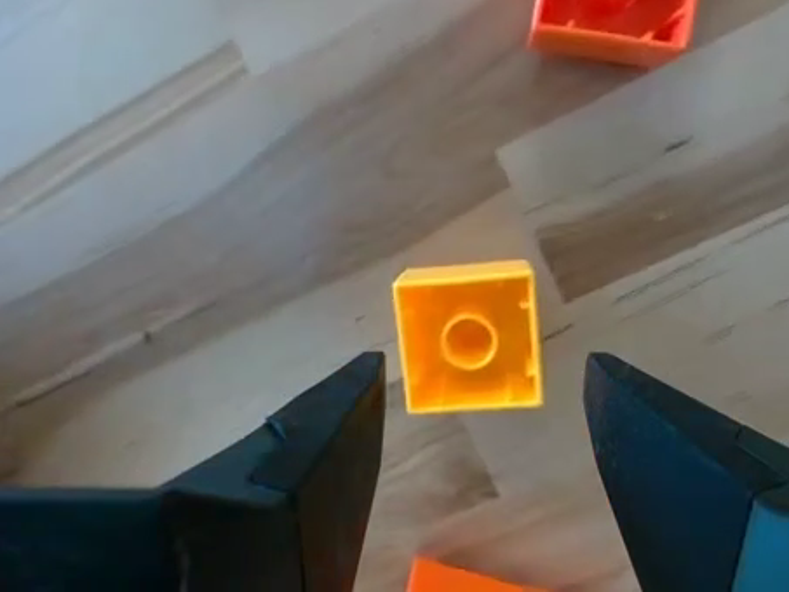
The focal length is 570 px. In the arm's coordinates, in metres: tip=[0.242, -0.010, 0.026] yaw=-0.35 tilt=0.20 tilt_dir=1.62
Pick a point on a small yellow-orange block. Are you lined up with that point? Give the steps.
Small yellow-orange block: pixel (467, 328)
Going straight down, the gripper lands at: (494, 350)
Gap right in the picture ≈ -0.006 m
Gap up in the picture ≈ 0.004 m
Picture right, in the arm's axes = (cos(yaw), sin(yaw)) = (cos(-0.35), sin(-0.35)) = (0.939, -0.343)
Picture up, in the arm's axes = (-sin(yaw), cos(yaw)) = (0.343, 0.939)
Move = gap right * picture right + gap up * picture up = -0.006 * (0.939, -0.343) + 0.004 * (0.343, 0.939) = (-0.004, 0.006) m
Goal = tip + move = (0.242, -0.010) + (-0.004, 0.006) = (0.238, -0.004) m
Length of the move = sqrt((-0.004)^2 + 0.006^2) = 0.007 m
Lined up (within 0.02 m)? 0.007 < 0.02, so yes
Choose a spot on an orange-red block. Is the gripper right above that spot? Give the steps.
Orange-red block: pixel (615, 9)
Going straight down, the gripper lands at: (494, 350)
Gap right in the picture ≈ 0.025 m
Gap up in the picture ≈ 0.073 m
Picture right, in the arm's axes = (cos(yaw), sin(yaw)) = (cos(-0.35), sin(-0.35)) = (0.939, -0.343)
Picture up, in the arm's axes = (-sin(yaw), cos(yaw)) = (0.343, 0.939)
Move = gap right * picture right + gap up * picture up = 0.025 * (0.939, -0.343) + 0.073 * (0.343, 0.939) = (0.049, 0.060) m
Goal = tip + move = (0.242, -0.010) + (0.049, 0.060) = (0.291, 0.050) m
Length of the move = sqrt(0.049^2 + 0.060^2) = 0.077 m
Lined up (within 0.02 m)? 0.077 >= 0.02, so no
